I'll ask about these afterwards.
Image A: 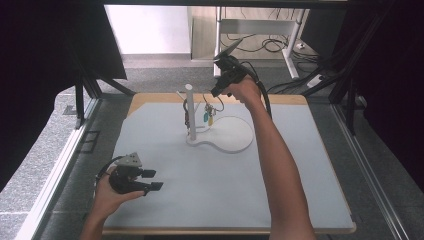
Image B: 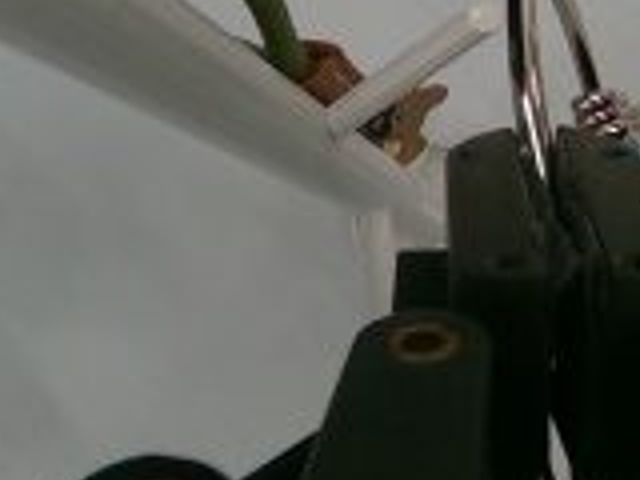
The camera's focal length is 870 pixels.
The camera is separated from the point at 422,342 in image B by 8 cm.
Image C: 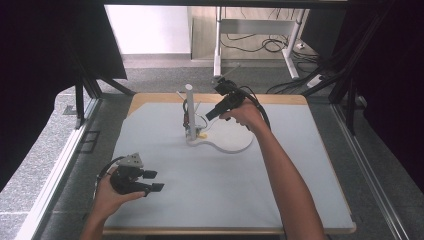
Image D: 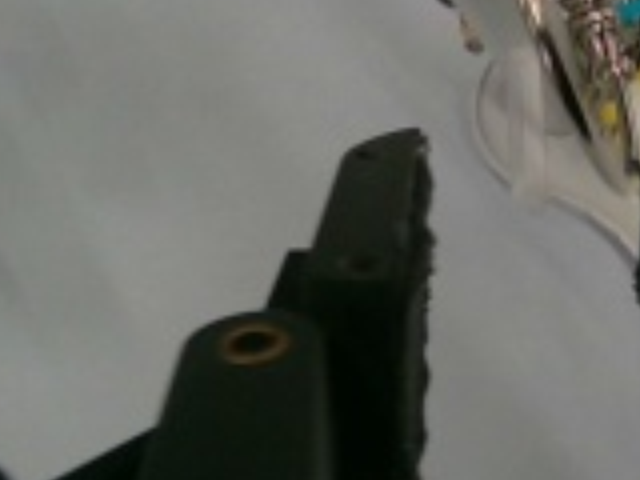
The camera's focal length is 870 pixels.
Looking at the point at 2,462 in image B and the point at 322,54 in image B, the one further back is the point at 2,462 in image B.
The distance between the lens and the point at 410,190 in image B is 26 cm.
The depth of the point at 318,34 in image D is 31 cm.
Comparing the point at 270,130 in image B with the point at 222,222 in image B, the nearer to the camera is the point at 270,130 in image B.
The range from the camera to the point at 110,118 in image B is 39 cm.
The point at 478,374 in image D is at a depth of 27 cm.
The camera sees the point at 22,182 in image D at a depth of 36 cm.
